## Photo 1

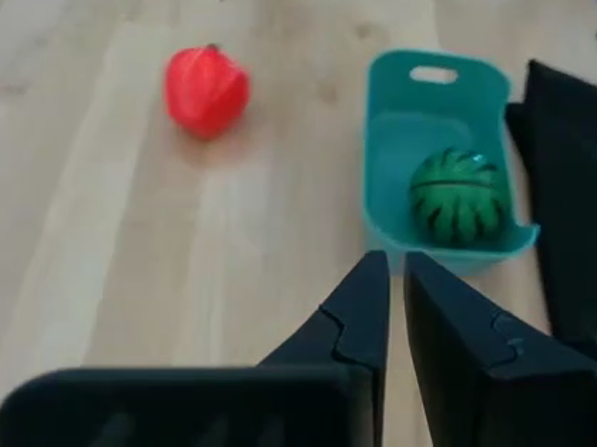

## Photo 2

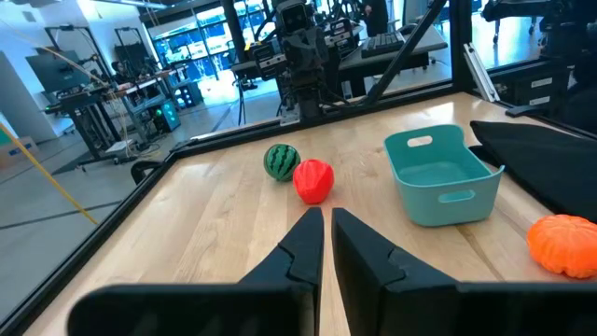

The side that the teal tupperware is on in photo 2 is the right.
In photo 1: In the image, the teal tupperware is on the right.
